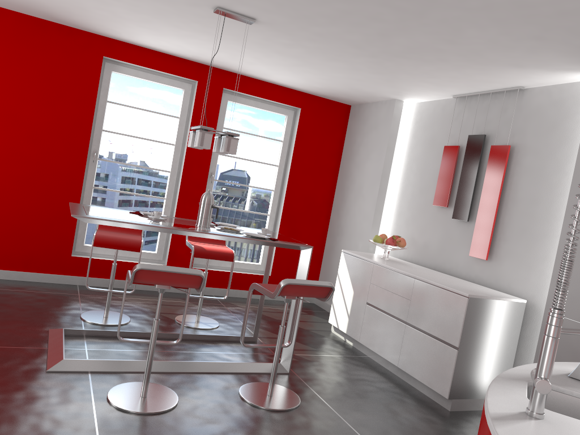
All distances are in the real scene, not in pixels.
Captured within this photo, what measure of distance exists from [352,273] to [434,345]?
1323 mm

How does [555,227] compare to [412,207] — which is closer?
[555,227]

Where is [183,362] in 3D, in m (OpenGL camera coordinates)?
(-0.76, -1.03, -3.58)

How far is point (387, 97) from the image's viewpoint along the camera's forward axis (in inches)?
221

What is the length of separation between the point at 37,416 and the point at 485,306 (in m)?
3.00

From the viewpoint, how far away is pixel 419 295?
13.4 feet

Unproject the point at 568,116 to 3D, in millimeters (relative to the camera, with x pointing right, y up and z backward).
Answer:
(2148, 780, -3876)

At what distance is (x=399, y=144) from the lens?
576 centimetres

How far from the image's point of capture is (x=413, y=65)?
4.20 m

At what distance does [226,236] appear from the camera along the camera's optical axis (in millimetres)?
3513

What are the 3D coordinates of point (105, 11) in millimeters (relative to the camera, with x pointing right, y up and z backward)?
(-1568, 1751, -4271)

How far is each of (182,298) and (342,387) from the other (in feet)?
7.89

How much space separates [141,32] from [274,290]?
2.97 meters

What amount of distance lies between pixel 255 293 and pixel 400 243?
2044 millimetres

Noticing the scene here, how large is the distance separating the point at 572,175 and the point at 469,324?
1.37m

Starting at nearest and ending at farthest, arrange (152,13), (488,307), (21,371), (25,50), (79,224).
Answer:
1. (21,371)
2. (488,307)
3. (152,13)
4. (25,50)
5. (79,224)

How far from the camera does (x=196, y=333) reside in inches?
174

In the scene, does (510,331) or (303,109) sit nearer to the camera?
(510,331)

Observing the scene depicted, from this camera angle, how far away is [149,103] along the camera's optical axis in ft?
18.1

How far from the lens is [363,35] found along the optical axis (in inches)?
145

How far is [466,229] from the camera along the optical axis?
15.3 feet

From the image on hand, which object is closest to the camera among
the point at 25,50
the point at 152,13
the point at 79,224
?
the point at 152,13

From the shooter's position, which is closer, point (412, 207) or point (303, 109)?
point (412, 207)
